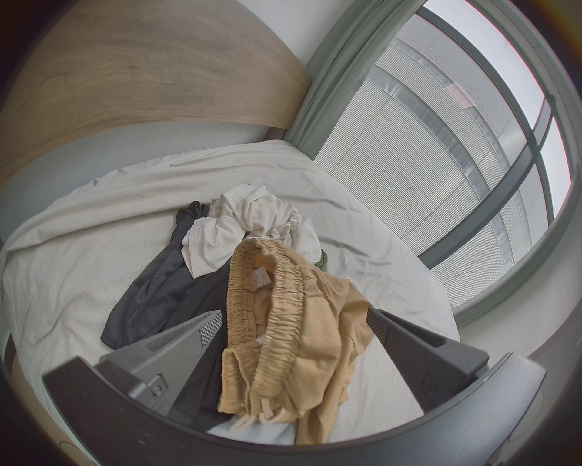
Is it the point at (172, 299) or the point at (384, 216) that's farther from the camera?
the point at (384, 216)
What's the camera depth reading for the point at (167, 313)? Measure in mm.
145 mm
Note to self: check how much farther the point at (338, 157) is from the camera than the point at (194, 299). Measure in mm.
931 mm
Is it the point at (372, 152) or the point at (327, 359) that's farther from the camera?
the point at (372, 152)
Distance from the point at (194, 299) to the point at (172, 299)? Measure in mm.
29 mm
